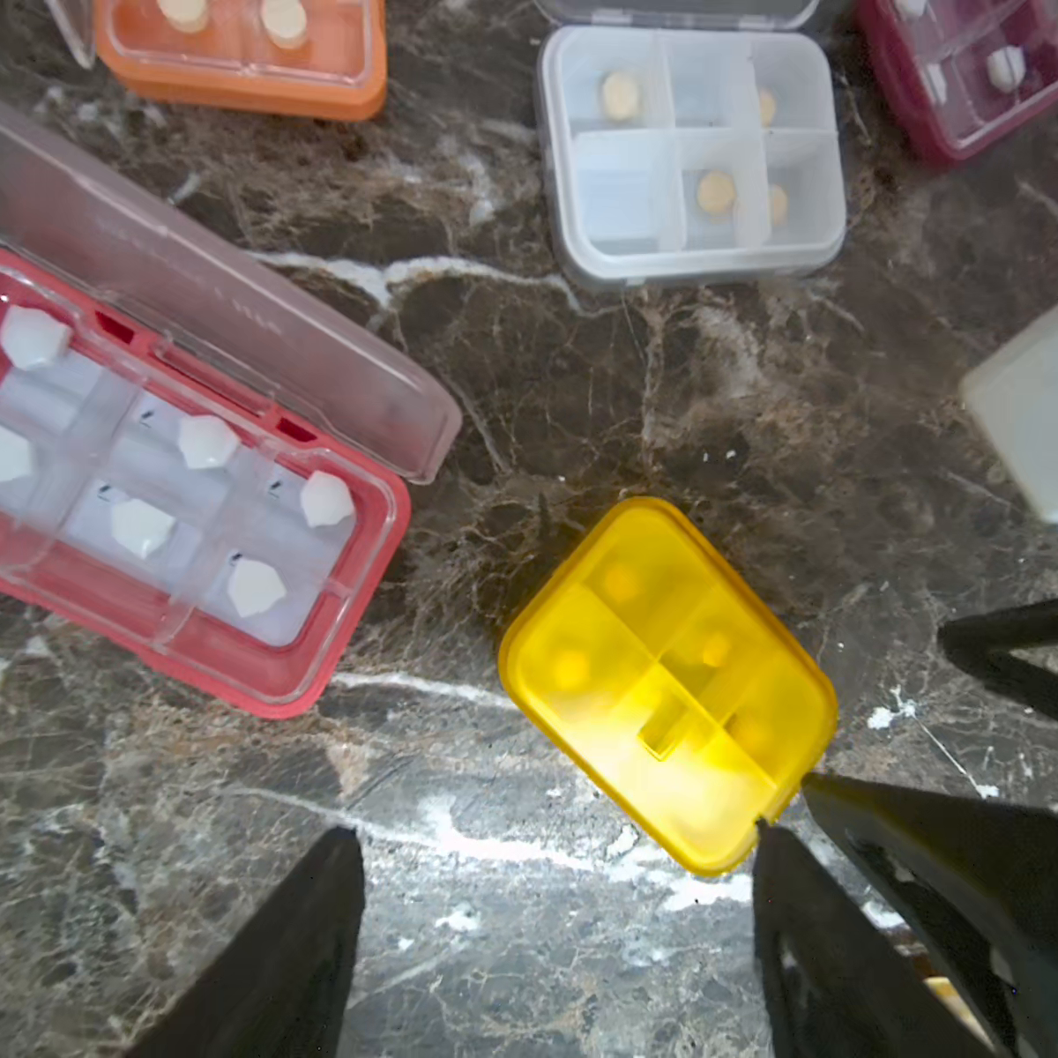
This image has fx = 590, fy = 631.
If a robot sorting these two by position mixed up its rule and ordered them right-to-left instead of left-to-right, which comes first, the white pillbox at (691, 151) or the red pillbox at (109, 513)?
The white pillbox.
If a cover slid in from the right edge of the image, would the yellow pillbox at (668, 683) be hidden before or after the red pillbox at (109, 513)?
Before.
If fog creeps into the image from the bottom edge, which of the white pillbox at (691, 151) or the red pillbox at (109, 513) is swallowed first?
The red pillbox.
